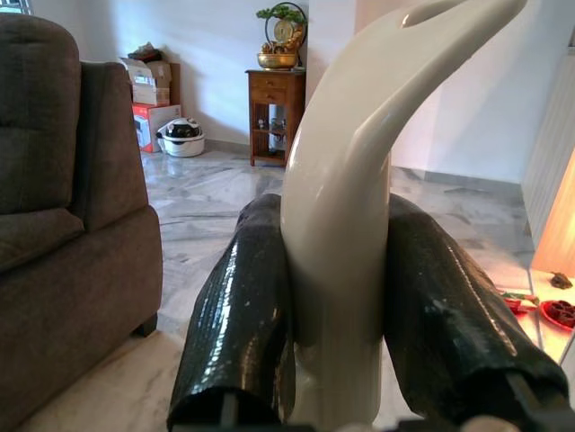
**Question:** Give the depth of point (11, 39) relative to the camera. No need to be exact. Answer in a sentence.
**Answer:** Point (11, 39) appears at a camera distance of 72 centimetres.

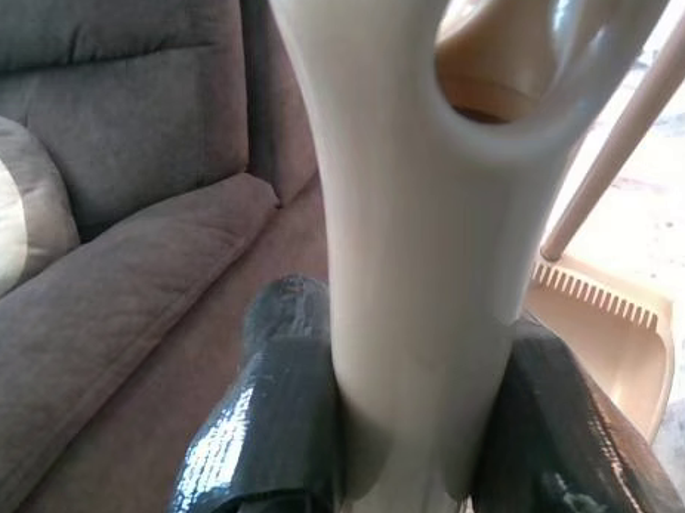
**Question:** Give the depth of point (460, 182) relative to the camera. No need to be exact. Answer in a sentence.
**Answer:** Point (460, 182) appears at a camera distance of 6 centimetres.

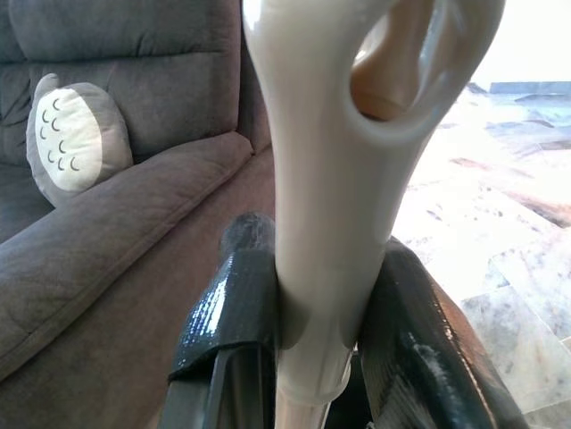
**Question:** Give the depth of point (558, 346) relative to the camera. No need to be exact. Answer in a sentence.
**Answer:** Point (558, 346) appears at a camera distance of 87 centimetres.

